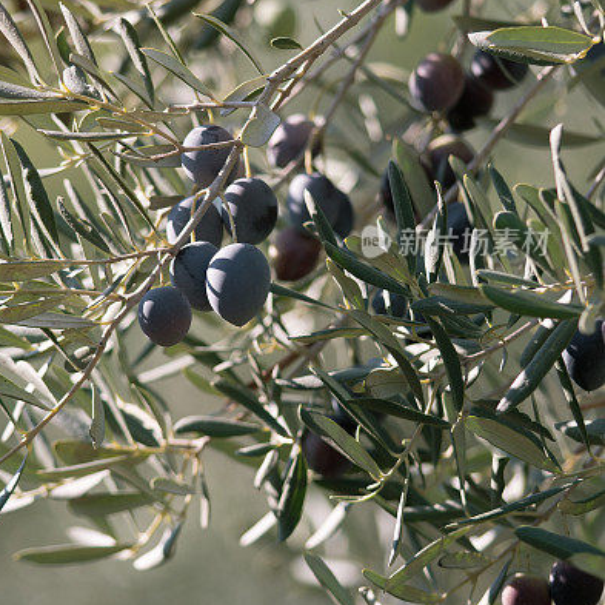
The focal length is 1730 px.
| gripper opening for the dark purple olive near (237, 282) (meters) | 0.017 |
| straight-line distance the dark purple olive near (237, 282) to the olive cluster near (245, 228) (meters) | 0.028 |
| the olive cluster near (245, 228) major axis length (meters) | 0.072 |
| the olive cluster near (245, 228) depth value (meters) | 0.474 |
